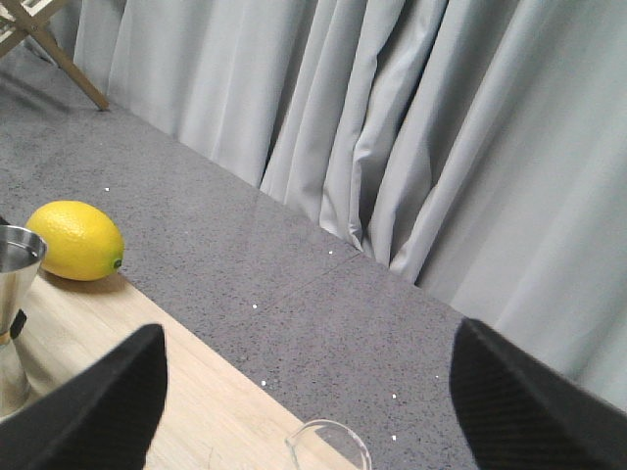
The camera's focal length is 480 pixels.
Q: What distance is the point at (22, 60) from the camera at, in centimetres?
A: 95.5 centimetres.
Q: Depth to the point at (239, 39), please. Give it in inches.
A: 28.5 inches.
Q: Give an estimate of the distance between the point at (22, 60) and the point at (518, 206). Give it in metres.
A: 0.955 metres.
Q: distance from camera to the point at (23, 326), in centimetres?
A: 34.2 centimetres.
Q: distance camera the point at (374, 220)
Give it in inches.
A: 26.5 inches.
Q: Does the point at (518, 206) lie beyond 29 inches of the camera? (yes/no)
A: No.
